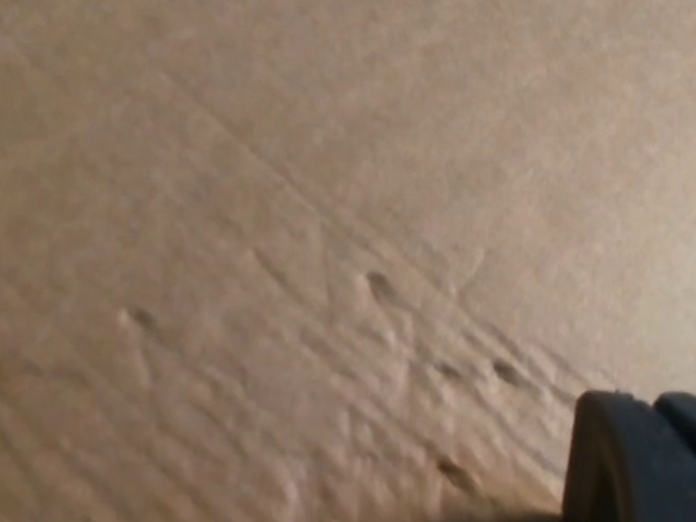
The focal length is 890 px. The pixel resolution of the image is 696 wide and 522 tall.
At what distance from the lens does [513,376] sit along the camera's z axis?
0.131 meters

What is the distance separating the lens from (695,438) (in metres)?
0.104

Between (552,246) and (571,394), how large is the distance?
0.028 meters

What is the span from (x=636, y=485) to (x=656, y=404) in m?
0.023

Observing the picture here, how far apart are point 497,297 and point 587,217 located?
1.13 inches

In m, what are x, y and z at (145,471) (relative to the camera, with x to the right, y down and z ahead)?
(-0.024, 0.025, 0.105)

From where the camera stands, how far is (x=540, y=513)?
119 millimetres

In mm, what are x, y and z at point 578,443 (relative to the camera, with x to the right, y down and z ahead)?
(29, 23, 115)

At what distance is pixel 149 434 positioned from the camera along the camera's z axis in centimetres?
10.8

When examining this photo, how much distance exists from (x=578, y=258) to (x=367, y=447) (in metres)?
0.055

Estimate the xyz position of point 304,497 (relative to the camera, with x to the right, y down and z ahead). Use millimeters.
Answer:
(-5, 29, 110)

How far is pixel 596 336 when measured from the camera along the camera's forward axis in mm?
141

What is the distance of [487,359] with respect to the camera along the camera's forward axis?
132 millimetres

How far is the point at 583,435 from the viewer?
0.114m

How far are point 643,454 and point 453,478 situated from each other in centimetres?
2.7

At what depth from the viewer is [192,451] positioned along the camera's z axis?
108 millimetres

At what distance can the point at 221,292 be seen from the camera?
123 millimetres
